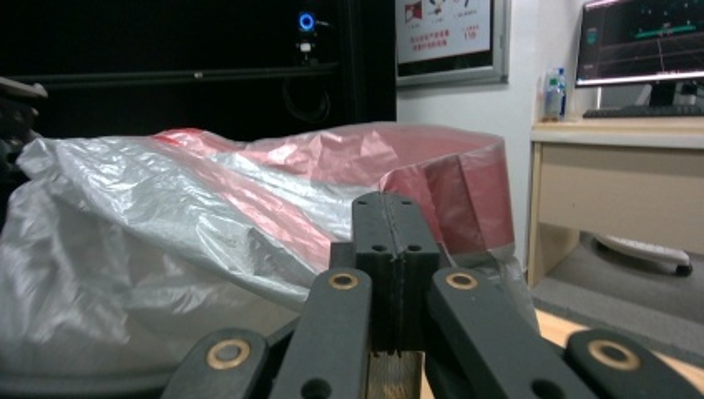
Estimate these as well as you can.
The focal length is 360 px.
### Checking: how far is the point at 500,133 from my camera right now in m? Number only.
1.57

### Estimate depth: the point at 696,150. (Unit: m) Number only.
1.11

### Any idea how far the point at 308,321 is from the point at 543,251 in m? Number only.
1.90

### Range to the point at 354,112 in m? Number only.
1.71

